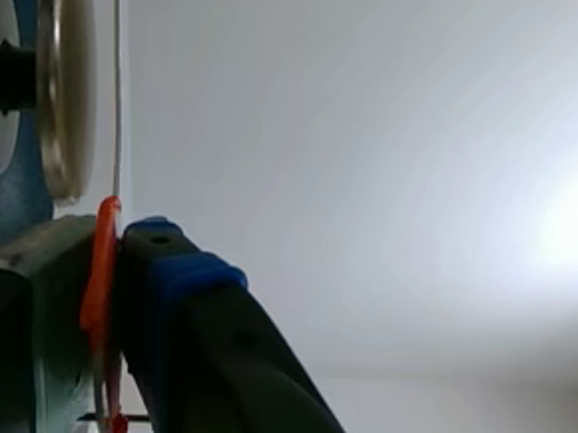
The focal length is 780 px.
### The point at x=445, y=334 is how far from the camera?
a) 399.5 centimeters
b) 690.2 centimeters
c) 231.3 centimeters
c

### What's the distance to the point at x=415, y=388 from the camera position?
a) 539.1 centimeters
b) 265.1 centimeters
b

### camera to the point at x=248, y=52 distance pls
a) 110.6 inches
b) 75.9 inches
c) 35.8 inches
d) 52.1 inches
d

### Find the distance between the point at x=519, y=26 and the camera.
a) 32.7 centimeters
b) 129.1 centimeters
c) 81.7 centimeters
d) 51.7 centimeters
b

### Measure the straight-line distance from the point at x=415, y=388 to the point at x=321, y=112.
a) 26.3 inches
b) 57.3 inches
b

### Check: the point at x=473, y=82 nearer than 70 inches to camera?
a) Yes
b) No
a

